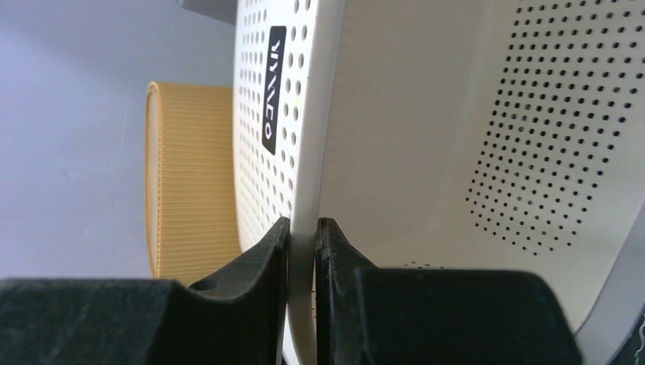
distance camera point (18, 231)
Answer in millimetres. 598 millimetres
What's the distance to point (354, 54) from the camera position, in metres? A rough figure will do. 0.25 metres
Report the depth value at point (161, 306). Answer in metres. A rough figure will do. 0.03 metres
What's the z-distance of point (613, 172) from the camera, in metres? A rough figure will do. 0.26 metres
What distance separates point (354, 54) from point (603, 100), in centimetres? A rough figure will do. 21 centimetres
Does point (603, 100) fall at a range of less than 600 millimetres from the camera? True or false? true
